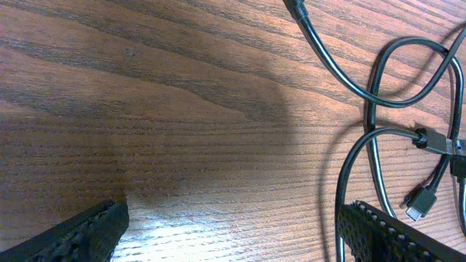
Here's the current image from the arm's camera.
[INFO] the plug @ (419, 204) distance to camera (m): 0.169
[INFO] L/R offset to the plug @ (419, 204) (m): right 0.134
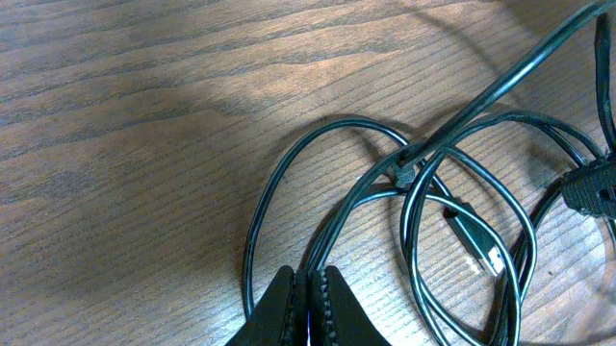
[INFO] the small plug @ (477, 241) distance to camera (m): 0.164
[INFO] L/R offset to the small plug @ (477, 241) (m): right 0.089
